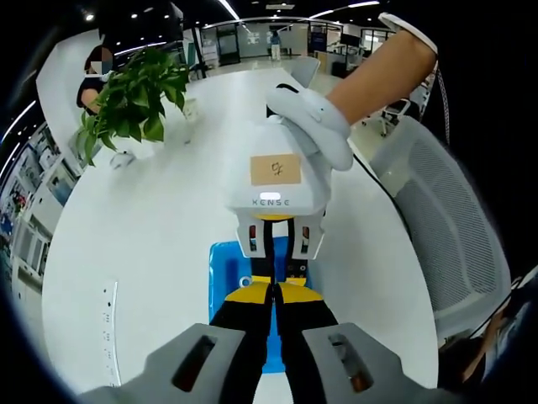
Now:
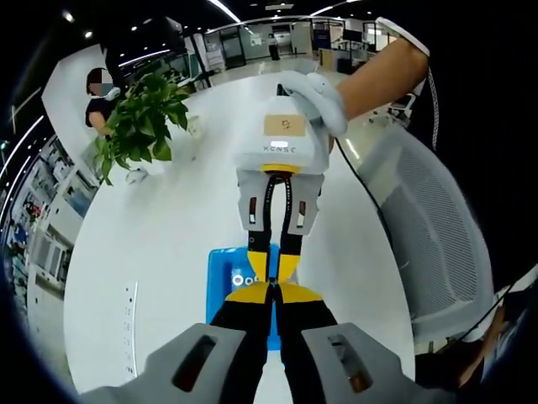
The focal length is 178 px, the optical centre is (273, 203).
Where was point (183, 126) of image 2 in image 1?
[180, 106]
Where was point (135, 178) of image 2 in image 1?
[121, 163]
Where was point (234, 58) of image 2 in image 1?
[229, 55]
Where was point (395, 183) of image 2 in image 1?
[408, 176]
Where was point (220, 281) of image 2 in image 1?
[223, 279]
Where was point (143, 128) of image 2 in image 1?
[136, 99]
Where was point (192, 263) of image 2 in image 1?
[184, 259]
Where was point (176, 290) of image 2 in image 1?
[164, 293]
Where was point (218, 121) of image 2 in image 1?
[215, 107]
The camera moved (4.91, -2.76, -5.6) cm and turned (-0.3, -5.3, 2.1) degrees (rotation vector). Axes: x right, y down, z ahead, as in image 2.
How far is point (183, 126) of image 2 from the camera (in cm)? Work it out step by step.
Match in image 1: (180, 106)
Lens distortion: too large to triangulate
Depth by eye ~ 50.6 cm
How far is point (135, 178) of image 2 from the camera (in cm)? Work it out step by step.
Match in image 1: (121, 163)
Lens distortion: too large to triangulate
Depth by eye ~ 55.0 cm
